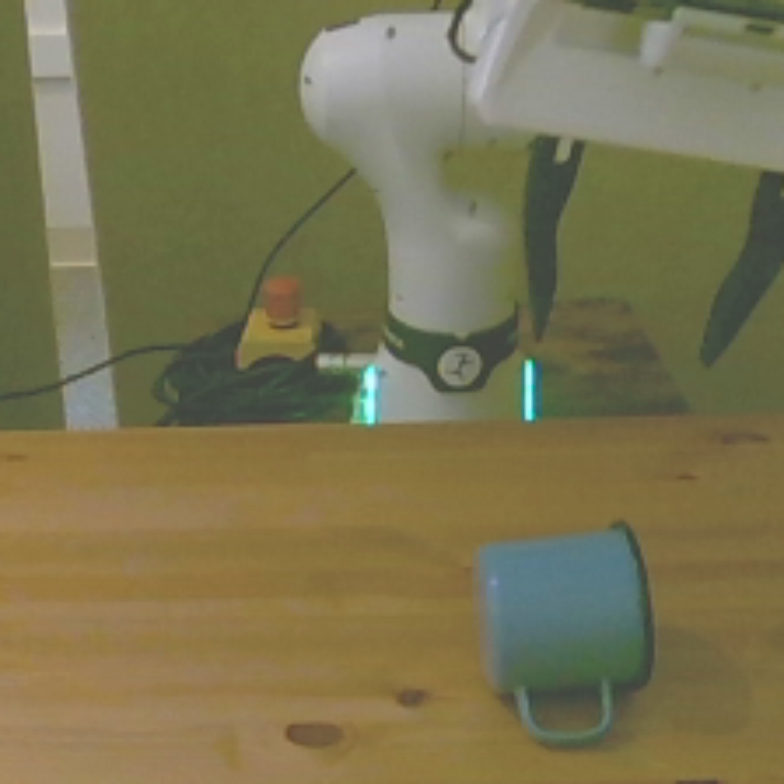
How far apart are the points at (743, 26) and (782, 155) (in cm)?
6.1
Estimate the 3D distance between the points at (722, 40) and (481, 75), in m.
0.106
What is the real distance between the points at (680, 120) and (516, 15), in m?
0.090
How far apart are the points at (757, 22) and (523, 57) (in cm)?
9.9
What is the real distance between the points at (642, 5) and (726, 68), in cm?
4.8
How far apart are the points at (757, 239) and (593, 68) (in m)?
0.117
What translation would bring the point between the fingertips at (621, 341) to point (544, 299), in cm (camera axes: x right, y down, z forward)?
-4.2, -1.8, -1.9
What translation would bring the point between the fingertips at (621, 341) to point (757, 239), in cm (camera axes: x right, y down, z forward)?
5.4, -4.3, -3.7
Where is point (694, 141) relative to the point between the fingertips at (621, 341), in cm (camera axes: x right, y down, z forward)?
1.6, -8.2, -6.3
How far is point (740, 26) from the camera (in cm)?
60.3
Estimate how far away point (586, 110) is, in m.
0.622
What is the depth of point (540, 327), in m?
0.676
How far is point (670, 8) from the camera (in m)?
0.599
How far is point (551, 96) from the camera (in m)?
0.620
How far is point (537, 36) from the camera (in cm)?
60.9
